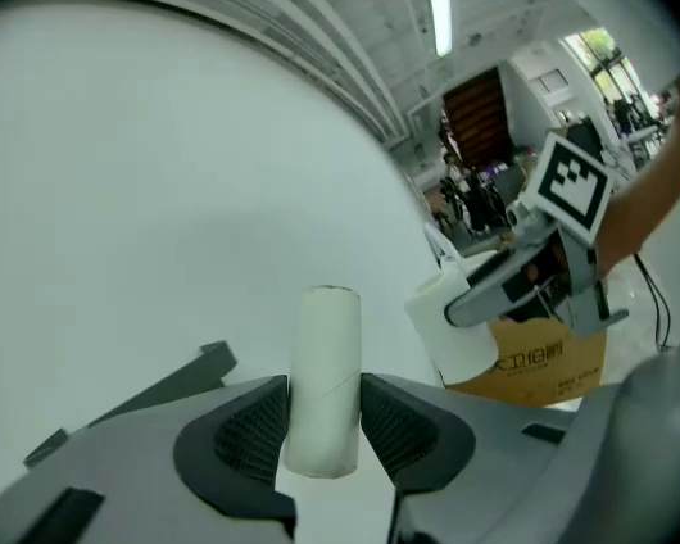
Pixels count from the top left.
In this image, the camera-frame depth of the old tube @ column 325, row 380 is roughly ten centimetres.
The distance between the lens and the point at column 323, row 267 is forty-one centimetres.
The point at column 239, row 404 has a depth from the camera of seven centimetres.
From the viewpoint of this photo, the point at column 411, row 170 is five hundred thirty-eight centimetres away.
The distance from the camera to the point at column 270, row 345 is twenty-four centimetres.
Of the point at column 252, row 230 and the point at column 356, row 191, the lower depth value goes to the point at column 252, row 230.
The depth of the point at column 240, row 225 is twenty-seven centimetres.
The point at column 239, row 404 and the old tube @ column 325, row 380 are five centimetres apart.
